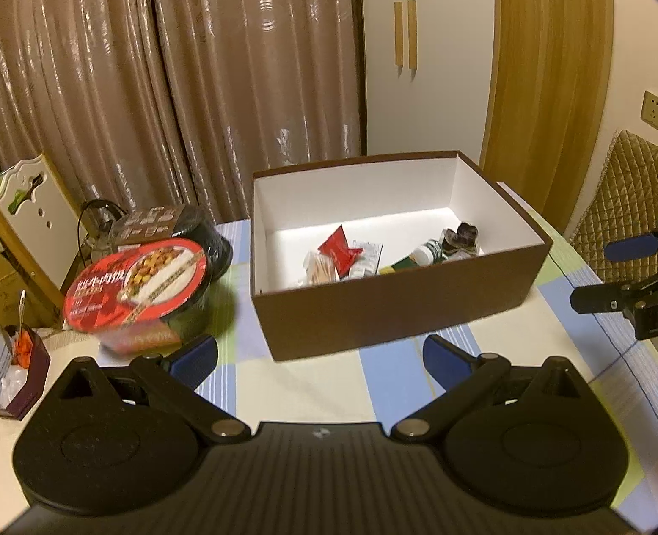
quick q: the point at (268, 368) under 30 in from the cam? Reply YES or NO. YES
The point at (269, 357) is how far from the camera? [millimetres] It's roughly 354 mm from the lens.
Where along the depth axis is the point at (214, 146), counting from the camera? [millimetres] It's about 1271 mm away.
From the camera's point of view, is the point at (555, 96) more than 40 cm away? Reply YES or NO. YES
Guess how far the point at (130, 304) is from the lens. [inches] I'd say 11.6 in.
